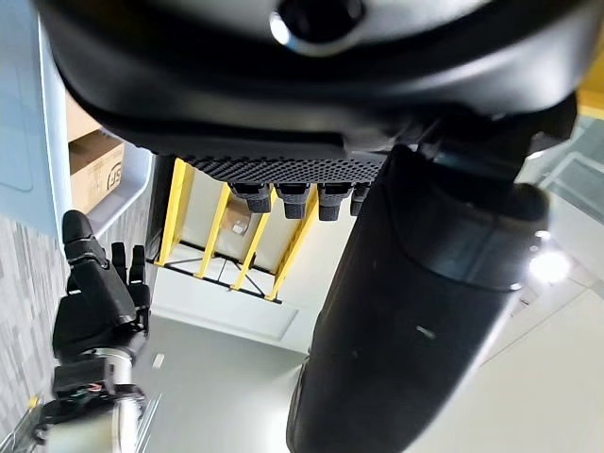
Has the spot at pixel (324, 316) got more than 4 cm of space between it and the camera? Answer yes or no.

Yes.

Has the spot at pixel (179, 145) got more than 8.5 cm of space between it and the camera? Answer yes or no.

No.

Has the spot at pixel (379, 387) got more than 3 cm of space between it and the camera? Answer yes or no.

Yes.

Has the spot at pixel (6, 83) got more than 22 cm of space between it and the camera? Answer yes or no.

Yes.

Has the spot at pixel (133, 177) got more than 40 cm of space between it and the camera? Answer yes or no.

Yes.

